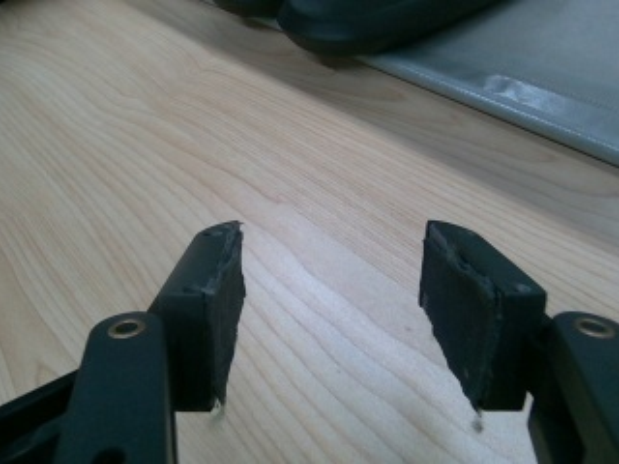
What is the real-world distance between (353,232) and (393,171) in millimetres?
41

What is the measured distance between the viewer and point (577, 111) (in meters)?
0.200

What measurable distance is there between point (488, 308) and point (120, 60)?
339 millimetres

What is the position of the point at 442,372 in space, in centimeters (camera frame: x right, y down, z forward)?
(4.6, 4.9, 14.9)

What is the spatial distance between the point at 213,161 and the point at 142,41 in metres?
0.172

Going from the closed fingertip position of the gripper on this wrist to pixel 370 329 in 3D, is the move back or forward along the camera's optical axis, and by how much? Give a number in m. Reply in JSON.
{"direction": "forward", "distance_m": 0.050}

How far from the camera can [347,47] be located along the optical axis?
0.769ft

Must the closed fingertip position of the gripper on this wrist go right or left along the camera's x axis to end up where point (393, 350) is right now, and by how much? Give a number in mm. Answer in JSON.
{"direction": "right", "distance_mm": 25}

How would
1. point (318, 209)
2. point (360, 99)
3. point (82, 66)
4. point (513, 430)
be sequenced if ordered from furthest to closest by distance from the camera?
point (82, 66), point (360, 99), point (318, 209), point (513, 430)

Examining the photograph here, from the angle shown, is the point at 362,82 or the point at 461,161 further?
the point at 362,82

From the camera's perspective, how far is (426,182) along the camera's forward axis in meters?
0.199

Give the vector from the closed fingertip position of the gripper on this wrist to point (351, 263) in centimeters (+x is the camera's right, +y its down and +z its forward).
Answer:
(1.2, 0.7, 6.8)

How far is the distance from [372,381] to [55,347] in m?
0.140

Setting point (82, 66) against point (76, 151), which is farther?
point (82, 66)

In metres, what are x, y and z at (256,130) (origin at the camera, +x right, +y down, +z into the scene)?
(-0.031, -0.059, 0.243)

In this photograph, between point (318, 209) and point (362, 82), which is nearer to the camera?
point (318, 209)

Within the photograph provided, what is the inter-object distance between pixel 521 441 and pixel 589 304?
5.6 cm

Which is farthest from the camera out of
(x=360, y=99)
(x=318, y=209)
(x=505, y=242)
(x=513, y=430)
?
(x=360, y=99)

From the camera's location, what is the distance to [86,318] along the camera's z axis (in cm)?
18.9

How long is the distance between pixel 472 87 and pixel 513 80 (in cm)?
2.1

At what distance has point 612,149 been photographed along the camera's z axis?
183 mm

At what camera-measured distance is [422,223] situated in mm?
186

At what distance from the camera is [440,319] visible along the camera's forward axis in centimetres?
9.5

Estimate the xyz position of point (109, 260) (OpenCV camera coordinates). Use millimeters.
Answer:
(-100, 14, 207)

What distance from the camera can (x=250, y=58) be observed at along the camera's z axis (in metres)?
0.289

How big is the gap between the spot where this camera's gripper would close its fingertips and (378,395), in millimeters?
65

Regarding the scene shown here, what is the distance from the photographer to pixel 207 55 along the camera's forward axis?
0.993 ft
